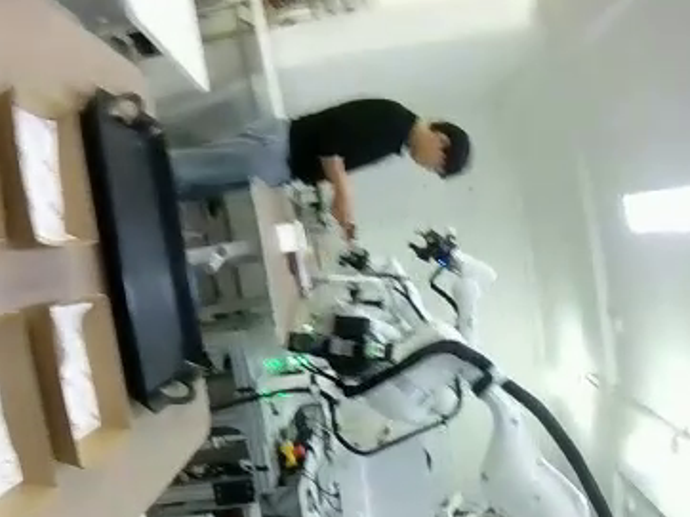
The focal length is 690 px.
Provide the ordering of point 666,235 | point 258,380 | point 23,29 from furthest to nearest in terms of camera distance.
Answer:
point 666,235 → point 258,380 → point 23,29

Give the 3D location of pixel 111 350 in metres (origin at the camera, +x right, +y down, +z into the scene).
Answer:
(-0.246, 0.095, 0.696)

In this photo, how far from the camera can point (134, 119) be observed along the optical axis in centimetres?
90.9

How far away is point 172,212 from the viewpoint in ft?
3.275

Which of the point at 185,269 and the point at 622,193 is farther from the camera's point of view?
the point at 622,193

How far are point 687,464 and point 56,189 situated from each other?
308.7 cm

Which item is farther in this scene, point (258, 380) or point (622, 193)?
point (622, 193)

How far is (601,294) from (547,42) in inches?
59.27

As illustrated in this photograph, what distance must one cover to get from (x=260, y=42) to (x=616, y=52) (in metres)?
1.903

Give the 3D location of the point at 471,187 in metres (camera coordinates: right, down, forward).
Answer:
(0.861, -0.482, 4.627)

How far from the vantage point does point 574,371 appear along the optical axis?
4.180 metres

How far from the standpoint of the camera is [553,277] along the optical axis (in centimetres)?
433.0

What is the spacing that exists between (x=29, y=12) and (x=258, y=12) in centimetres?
333.9

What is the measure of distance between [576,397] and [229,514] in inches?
97.73

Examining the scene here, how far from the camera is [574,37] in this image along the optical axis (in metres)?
3.561

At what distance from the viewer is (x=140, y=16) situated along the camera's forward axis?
3.662ft

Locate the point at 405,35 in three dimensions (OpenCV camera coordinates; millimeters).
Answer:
(399, -1410, 4229)

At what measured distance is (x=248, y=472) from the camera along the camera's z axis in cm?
245.6

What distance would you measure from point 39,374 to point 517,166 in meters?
4.367

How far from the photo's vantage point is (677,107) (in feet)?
8.882

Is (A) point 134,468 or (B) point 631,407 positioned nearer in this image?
(A) point 134,468

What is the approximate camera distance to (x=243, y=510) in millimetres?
2771

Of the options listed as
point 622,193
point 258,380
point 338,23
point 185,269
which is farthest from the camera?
point 338,23
